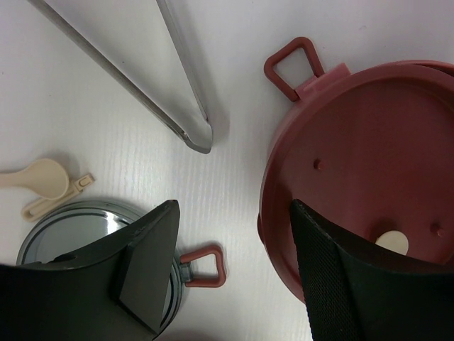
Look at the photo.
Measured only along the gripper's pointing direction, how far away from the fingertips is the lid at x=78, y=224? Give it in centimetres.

About 3 cm along the axis.

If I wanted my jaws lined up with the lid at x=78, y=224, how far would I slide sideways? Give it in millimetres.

I'd say 127 mm left.

